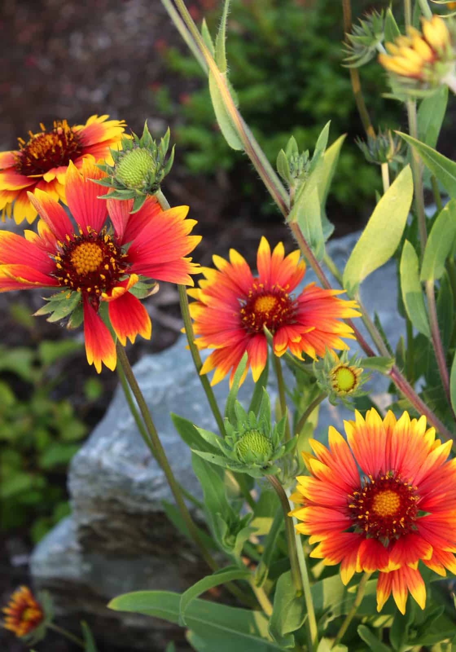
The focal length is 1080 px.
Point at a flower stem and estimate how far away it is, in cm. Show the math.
Position in the image: (163, 456)
Opposite edges: (116, 344), (211, 569)
Span in the image = sqrt((211 - 116)**2 + (569 - 344)**2) = 244 px
Physical span ~ 9.8 cm
Depth = focal length * physical span / span in the image = 1080 * 9.8 / 244 = 43.4 cm
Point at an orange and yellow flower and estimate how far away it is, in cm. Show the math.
Position in the image: (264, 306)
Opposite edges: (191, 313), (358, 311)
Span in the image = sqrt((358 - 191)**2 + (313 - 311)**2) = 167 px
Physical span ~ 7.0 cm
Depth = focal length * physical span / span in the image = 1080 * 7.0 / 167 = 45.3 cm
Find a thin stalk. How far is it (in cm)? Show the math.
Position in the image: (193, 342)
Opposite edges: (158, 192), (222, 436)
Span in the image = sqrt((222 - 158)**2 + (436 - 192)**2) = 252 px
Physical span ~ 10.0 cm
Depth = focal length * physical span / span in the image = 1080 * 10.0 / 252 = 42.9 cm
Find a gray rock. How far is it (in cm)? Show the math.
Position in the image: (139, 488)
Opposite edges: (54, 593), (357, 234)
Span in the image = sqrt((357 - 54)**2 + (593 - 234)**2) = 470 px
Physical span ~ 28.6 cm
Depth = focal length * physical span / span in the image = 1080 * 28.6 / 470 = 65.7 cm
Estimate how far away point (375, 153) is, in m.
0.46
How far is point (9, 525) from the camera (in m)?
0.81
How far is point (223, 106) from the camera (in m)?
0.42
